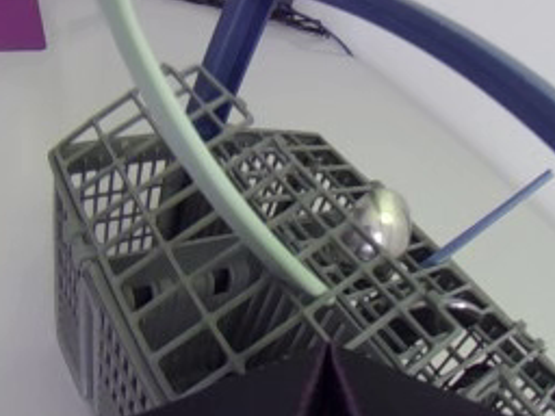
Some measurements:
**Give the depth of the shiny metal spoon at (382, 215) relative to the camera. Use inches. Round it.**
7 inches

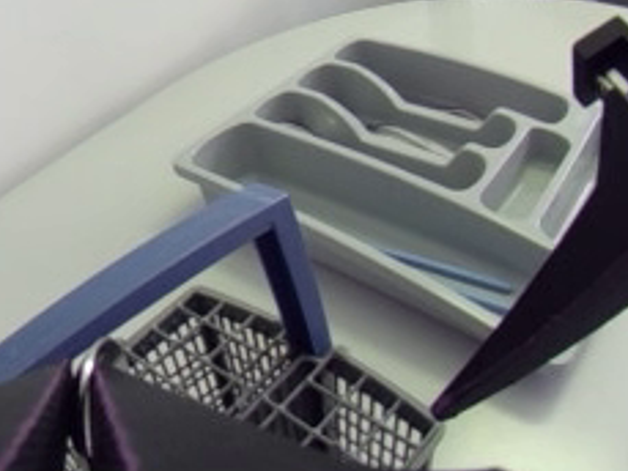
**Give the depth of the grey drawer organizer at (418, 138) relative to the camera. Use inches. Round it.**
23 inches

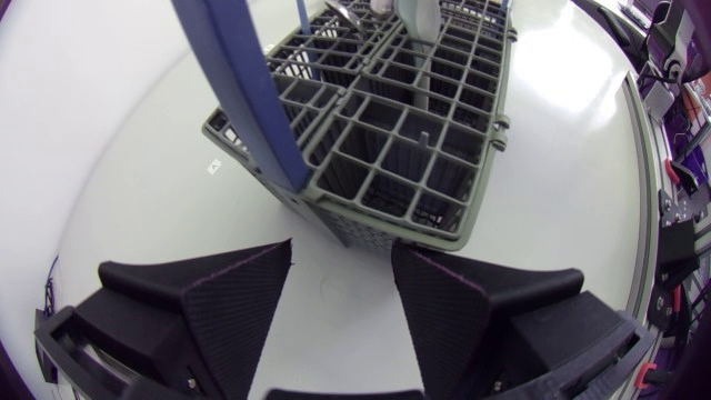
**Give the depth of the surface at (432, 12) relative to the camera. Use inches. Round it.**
5 inches

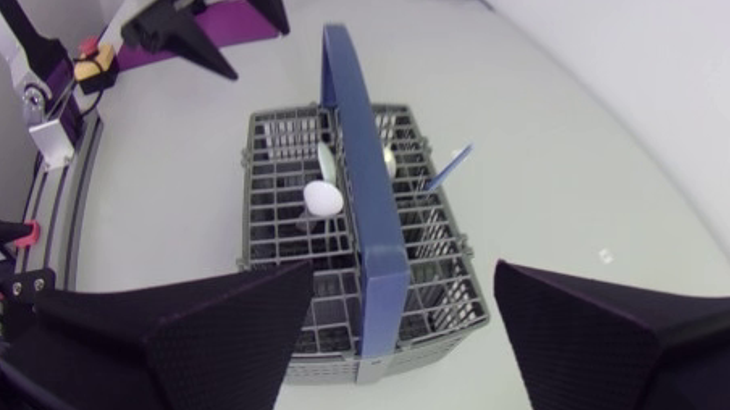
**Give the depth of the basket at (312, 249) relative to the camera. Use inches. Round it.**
9 inches

